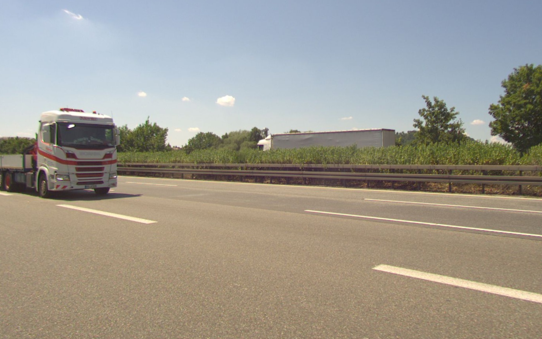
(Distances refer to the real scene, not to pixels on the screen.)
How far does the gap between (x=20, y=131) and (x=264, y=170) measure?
12754 mm

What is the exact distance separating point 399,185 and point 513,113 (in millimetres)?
22029

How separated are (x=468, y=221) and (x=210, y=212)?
23.1 feet

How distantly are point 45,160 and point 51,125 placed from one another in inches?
57.5

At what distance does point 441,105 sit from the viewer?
1517 inches

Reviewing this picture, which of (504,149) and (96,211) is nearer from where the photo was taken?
(96,211)

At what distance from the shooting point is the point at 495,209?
1138 cm

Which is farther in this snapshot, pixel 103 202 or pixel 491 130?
pixel 491 130

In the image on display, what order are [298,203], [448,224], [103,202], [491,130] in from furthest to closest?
[491,130]
[103,202]
[298,203]
[448,224]

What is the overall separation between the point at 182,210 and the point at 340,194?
24.8 ft

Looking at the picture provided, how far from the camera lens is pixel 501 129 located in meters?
34.7

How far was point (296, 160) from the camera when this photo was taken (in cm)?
2322

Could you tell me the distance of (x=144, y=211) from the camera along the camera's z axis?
12072 millimetres

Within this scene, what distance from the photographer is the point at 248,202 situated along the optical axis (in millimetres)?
14153

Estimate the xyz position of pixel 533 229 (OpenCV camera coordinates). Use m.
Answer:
(5.54, 1.24, 8.02)

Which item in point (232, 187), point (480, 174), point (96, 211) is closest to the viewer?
point (96, 211)

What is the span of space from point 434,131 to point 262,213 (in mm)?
34957

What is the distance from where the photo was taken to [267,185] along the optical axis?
79.3 ft

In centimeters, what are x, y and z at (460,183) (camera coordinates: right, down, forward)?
(781, 55, 1570)

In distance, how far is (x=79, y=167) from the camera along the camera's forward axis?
18.1m

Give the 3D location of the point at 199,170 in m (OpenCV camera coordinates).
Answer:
(-5.04, 0.05, 28.22)

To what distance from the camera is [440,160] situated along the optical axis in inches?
702

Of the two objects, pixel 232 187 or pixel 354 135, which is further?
pixel 354 135
